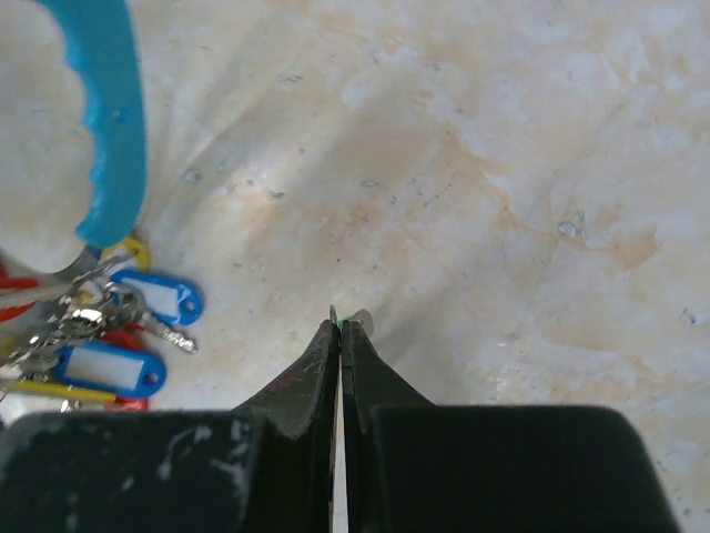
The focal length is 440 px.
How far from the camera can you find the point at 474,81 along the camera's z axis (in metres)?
0.186

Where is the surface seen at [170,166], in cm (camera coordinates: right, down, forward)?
(-8.9, -5.0, 20.9)

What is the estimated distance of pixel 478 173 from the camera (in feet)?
0.608

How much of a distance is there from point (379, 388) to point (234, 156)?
0.152m

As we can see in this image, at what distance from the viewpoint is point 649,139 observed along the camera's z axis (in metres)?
0.174

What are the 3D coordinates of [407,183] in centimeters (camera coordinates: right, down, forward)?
(2.3, -3.8, 19.0)

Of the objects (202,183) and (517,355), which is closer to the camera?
(517,355)

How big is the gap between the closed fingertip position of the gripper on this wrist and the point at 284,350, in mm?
60

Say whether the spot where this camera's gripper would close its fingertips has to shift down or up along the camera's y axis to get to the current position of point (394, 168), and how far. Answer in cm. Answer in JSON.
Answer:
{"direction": "up", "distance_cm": 6.5}

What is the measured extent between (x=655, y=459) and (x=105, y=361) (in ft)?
0.790

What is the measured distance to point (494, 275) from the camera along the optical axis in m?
0.184

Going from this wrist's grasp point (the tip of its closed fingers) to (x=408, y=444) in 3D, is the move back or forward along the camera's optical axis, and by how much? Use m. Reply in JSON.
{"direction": "back", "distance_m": 0.117}

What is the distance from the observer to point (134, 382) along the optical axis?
203 mm

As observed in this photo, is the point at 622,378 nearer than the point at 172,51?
Yes

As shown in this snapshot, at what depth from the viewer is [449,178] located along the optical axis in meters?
0.187

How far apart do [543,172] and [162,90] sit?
0.594 ft

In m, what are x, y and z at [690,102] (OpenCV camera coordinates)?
(0.134, -0.067, 0.172)

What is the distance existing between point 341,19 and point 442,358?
0.518 ft

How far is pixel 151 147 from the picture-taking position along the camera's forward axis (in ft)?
0.693

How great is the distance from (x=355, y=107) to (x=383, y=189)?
39 millimetres

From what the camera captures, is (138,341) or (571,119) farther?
(138,341)

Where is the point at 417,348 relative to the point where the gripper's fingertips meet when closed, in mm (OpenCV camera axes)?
(31, 14, 40)

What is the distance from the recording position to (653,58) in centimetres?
17.4

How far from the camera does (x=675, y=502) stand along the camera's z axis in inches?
6.78

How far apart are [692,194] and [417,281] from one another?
114 mm
